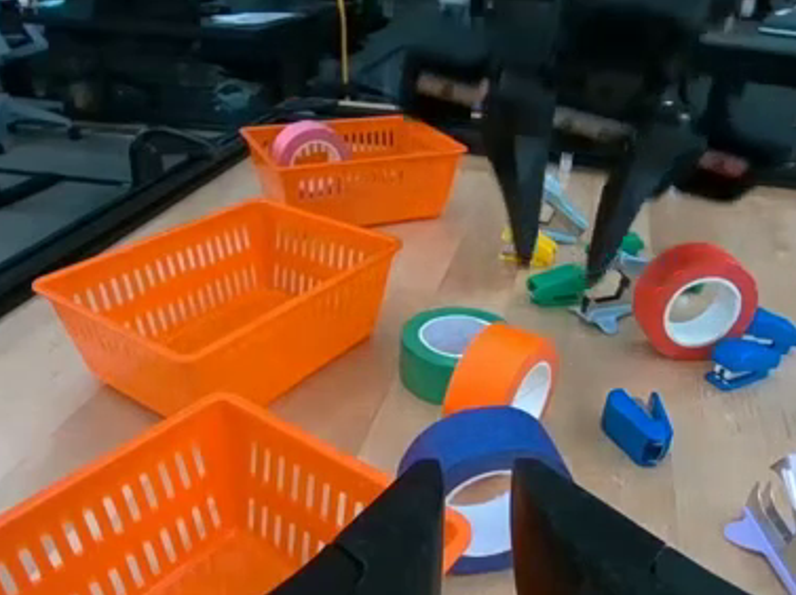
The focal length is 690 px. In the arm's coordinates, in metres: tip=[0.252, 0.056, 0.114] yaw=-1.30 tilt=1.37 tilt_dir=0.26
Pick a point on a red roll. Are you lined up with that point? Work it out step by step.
Red roll: pixel (693, 304)
Spot straight below the gripper: below the picture
Gap right in the picture ≈ 0.144 m
Gap up in the picture ≈ 0.244 m
Picture right, in the arm's axes = (cos(yaw), sin(yaw)) = (cos(-1.30), sin(-1.30)) = (0.267, -0.964)
Picture up, in the arm's axes = (-sin(yaw), cos(yaw)) = (0.964, 0.267)
Move = gap right · picture right + gap up · picture up = 0.144 · (0.267, -0.964) + 0.244 · (0.964, 0.267) = (0.274, -0.074) m
New position = tip + move = (0.252, 0.056) + (0.274, -0.074) = (0.526, -0.018) m
Distance to move = √(0.274² + (-0.074)²) = 0.284 m
Lined up (within 0.02 m)? 0.284 ≥ 0.02, so no
